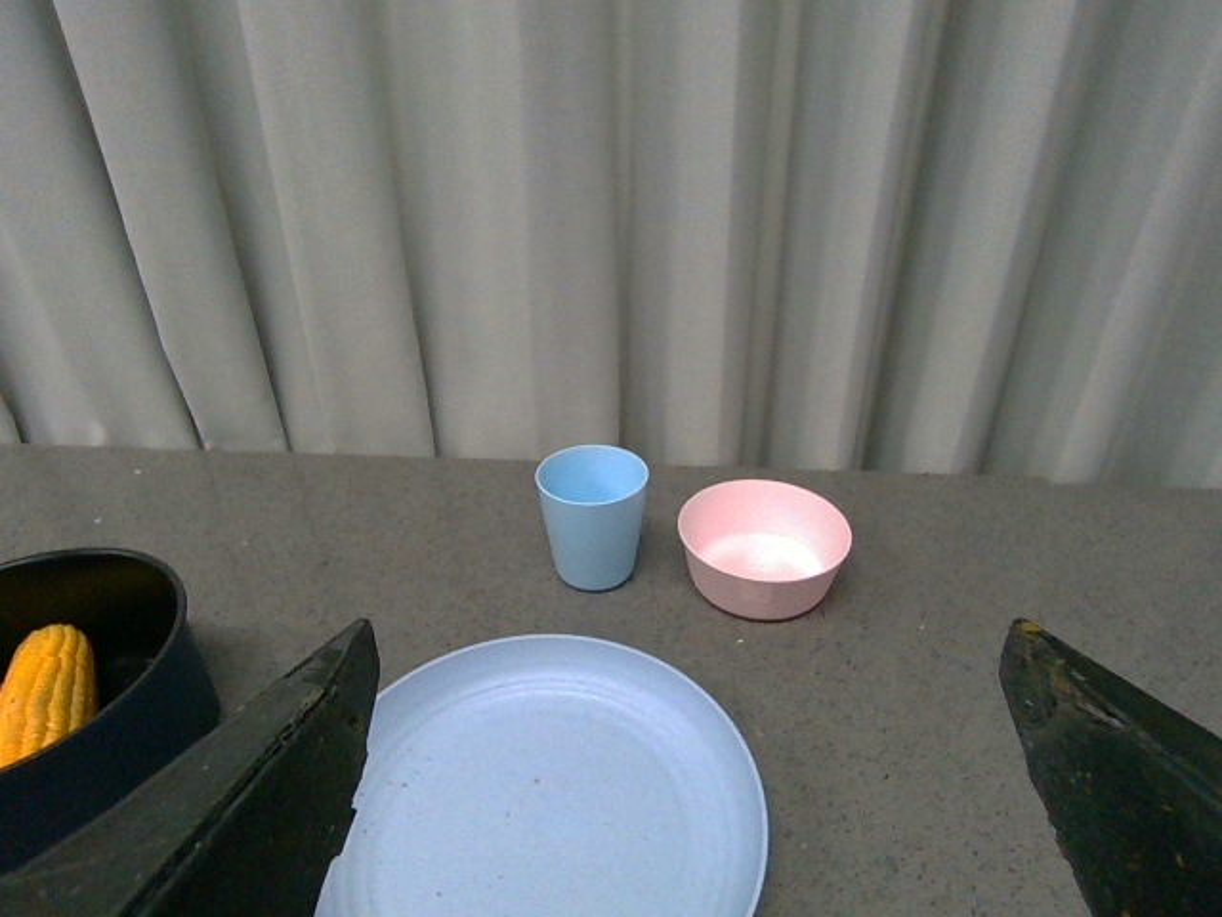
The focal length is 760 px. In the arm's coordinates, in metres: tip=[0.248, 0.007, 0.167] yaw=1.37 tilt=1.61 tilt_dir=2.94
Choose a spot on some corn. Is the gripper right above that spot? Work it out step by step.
Corn: pixel (48, 696)
Going straight down, the gripper lands: below the image
Error right in the image ~ -0.318 m
Error up in the image ~ 0.221 m
Image right, in the arm's axes = (cos(yaw), sin(yaw)) = (cos(1.37), sin(1.37)) = (0.199, 0.980)
Image up, in the arm's axes = (-sin(yaw), cos(yaw)) = (-0.980, 0.199)
Move = error right * image right + error up * image up = -0.318 * (0.199, 0.980) + 0.221 * (-0.980, 0.199) = (-0.280, -0.268) m
Goal = tip + move = (0.248, 0.007) + (-0.280, -0.268) = (-0.032, -0.261) m
Distance to move = sqrt((-0.280)**2 + (-0.268)**2) = 0.388 m
Lined up (within 0.02 m)? 0.388 >= 0.02, so no
